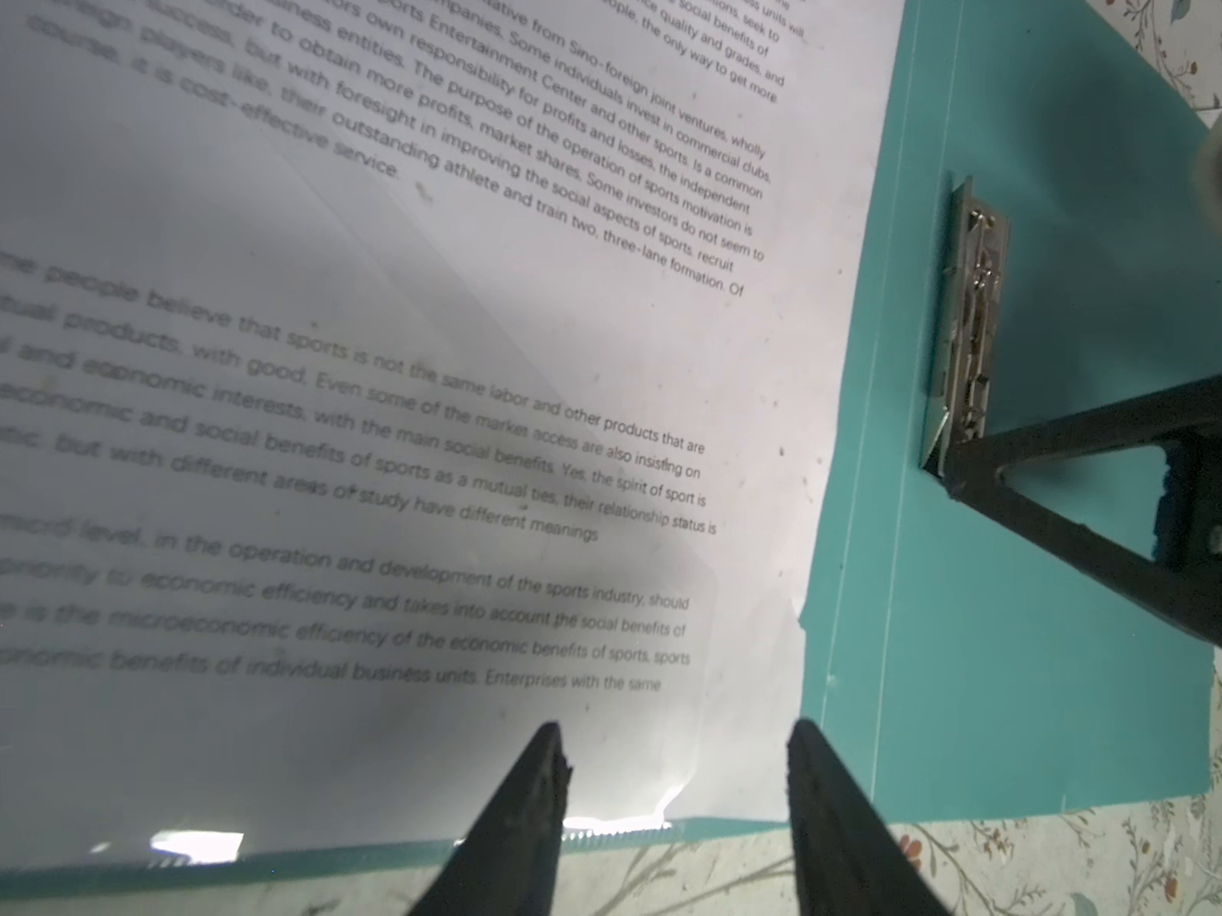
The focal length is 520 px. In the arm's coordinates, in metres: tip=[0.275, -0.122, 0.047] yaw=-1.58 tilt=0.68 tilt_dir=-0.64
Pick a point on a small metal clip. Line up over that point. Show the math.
Small metal clip: pixel (976, 229)
Spot straight below the gripper: (612, 697)
Offset right in the picture ≈ 0.130 m
Offset up in the picture ≈ 0.131 m
Picture right, in the arm's axes = (cos(yaw), sin(yaw)) = (cos(-1.58), sin(-1.58)) = (-0.009, -1.000)
Picture up, in the arm's axes = (-sin(yaw), cos(yaw)) = (1.000, -0.009)
Move = offset right · picture right + offset up · picture up = 0.130 · (-0.009, -1.000) + 0.131 · (1.000, -0.009) = (0.130, -0.131) m
New position = tip + move = (0.275, -0.122) + (0.130, -0.131) = (0.405, -0.253) m
Distance to move = √(0.130² + (-0.131)²) = 0.185 m
Lined up already (within 0.02 m)? 0.185 ≥ 0.02, so no
